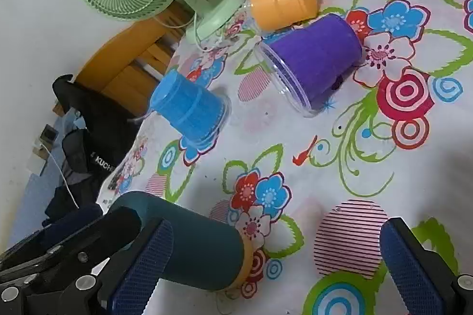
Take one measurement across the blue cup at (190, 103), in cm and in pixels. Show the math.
Real size ~ 5.8 cm
Edge pixels: (176, 129), (200, 86)
Size in the image = sqrt((200 - 176)**2 + (129 - 86)**2) = 49 px
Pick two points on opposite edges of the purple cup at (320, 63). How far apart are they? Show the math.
Real size ~ 5.9 cm
Edge pixels: (299, 28), (334, 86)
Size in the image = sqrt((334 - 299)**2 + (86 - 28)**2) = 68 px
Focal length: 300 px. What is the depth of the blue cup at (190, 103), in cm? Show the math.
Depth = focal length * real size / size in the image = 300 * 5.8 / 49 = 35.5 cm
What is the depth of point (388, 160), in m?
0.201
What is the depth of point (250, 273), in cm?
22.2
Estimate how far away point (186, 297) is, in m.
0.247
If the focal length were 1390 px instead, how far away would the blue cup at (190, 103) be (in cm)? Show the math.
Depth = focal length * real size / size in the image = 1390 * 5.8 / 49 = 164.5 cm
